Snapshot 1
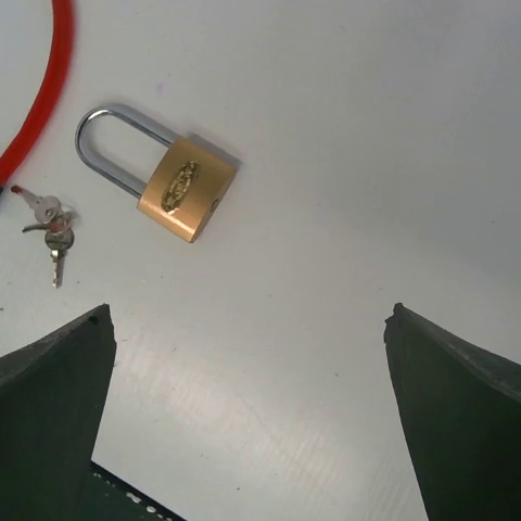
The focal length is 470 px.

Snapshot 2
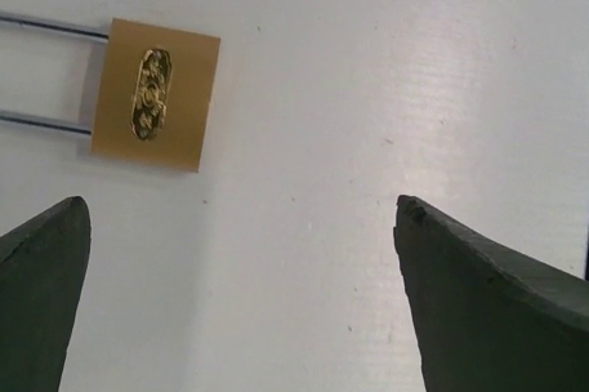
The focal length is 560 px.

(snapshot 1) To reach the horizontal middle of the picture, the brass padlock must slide right.
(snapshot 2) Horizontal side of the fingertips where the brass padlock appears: left
